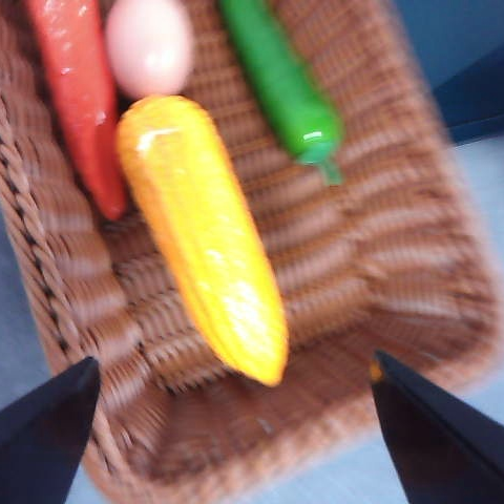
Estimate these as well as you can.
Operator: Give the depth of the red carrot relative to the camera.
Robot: 22.4cm
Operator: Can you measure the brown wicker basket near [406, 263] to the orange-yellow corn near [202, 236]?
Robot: 11.2cm
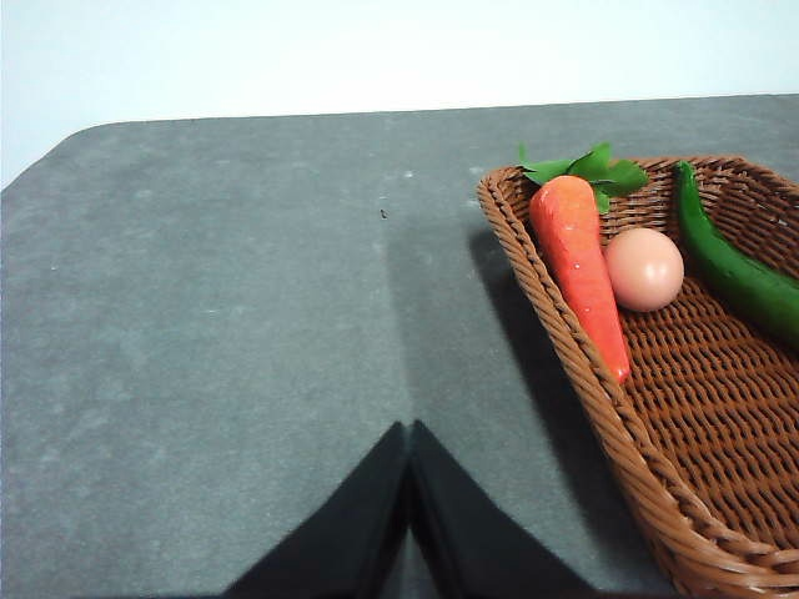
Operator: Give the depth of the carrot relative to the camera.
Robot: 31.3cm
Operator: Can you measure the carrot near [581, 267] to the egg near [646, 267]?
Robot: 3.7cm
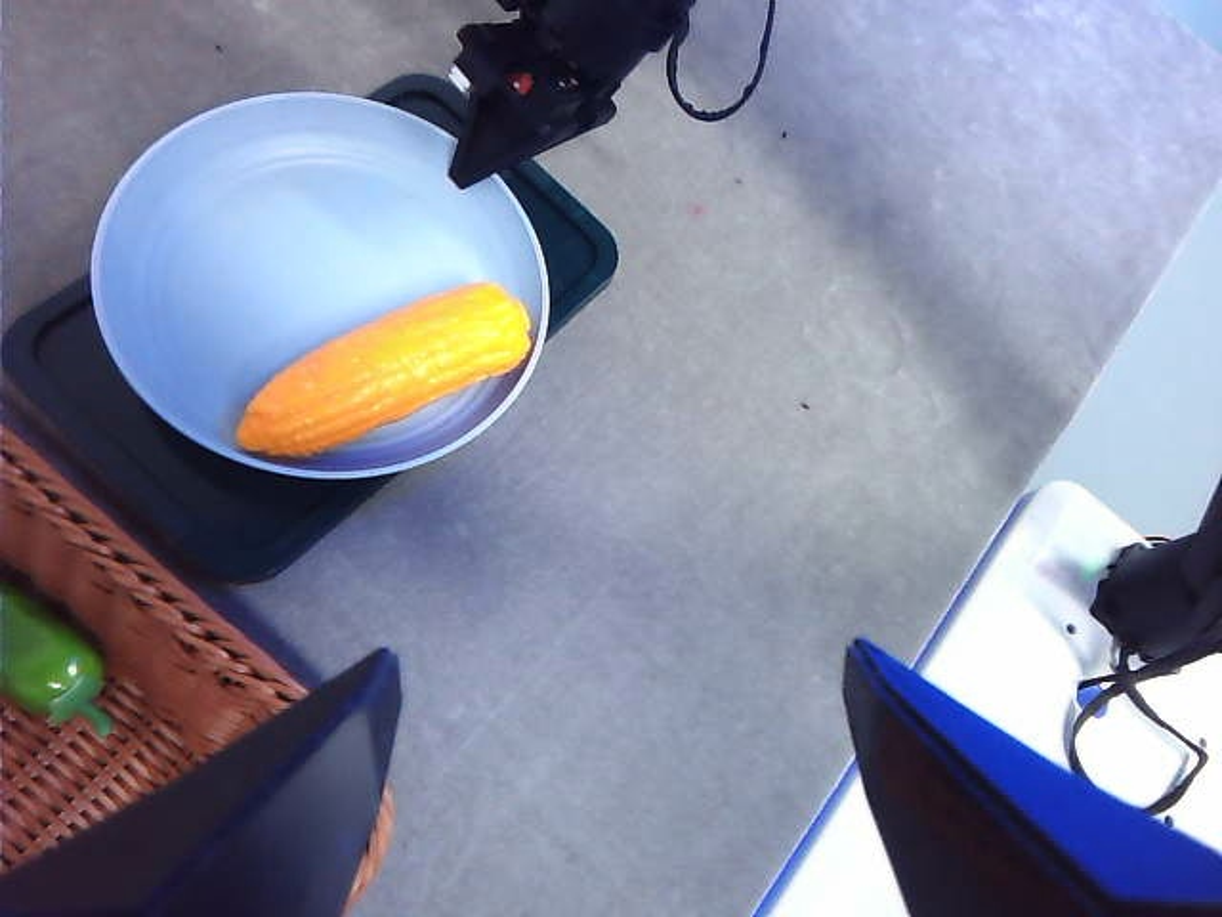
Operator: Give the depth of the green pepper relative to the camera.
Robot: 31.5cm
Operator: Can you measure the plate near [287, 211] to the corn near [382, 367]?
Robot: 12.1cm
